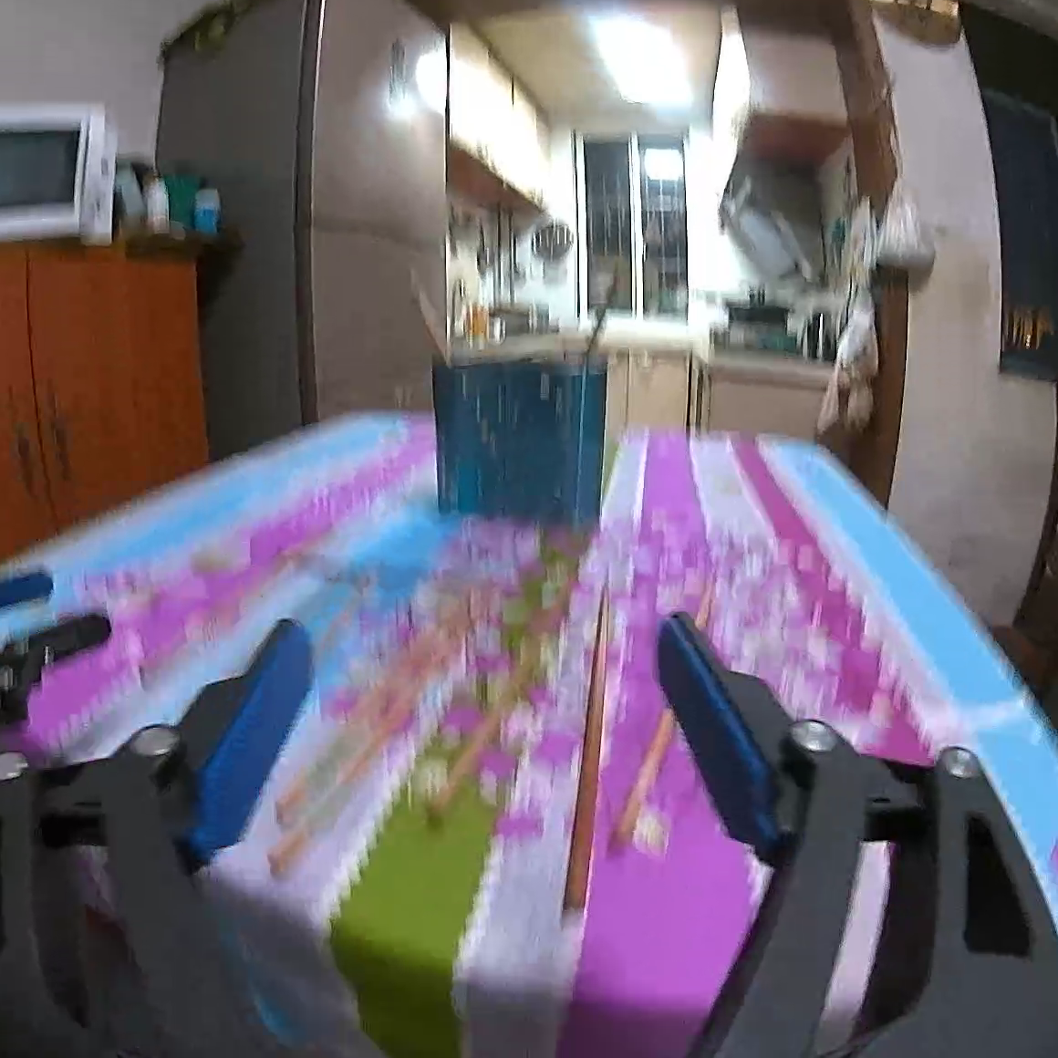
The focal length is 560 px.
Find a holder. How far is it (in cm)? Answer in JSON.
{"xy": [521, 441], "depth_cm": 44.7}
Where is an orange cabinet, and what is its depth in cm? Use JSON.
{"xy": [7, 394], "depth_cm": 64.9}
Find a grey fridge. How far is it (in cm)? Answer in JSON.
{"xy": [263, 201], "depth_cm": 100.7}
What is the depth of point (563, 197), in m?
3.39
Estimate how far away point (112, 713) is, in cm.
22.6
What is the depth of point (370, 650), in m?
0.30
